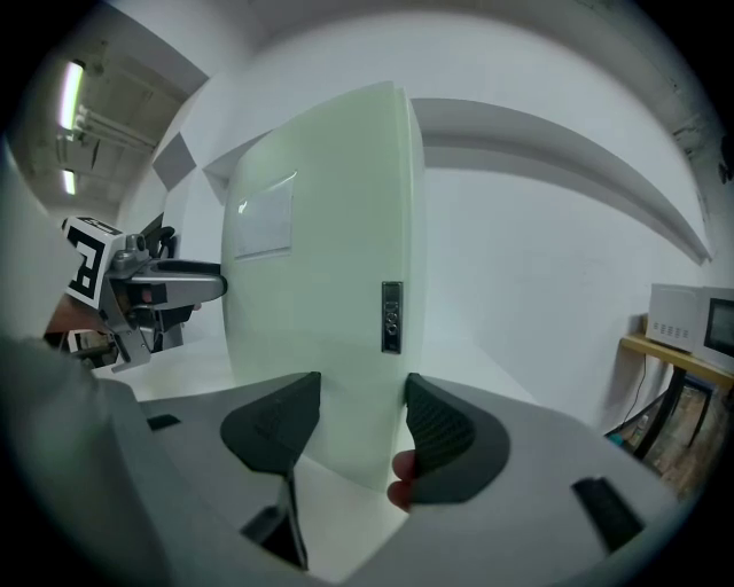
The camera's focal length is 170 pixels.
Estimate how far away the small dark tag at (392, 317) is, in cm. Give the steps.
Actual size ≈ 3.5 cm
Edge pixels: (392, 281), (392, 352)
Apparent size = 352 - 281 = 71 px
Depth = focal length * actual size / apparent size = 170 * 3.5 / 71 = 8.4 cm
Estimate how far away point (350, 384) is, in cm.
9.2
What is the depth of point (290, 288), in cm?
10.4
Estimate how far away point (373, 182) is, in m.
0.081
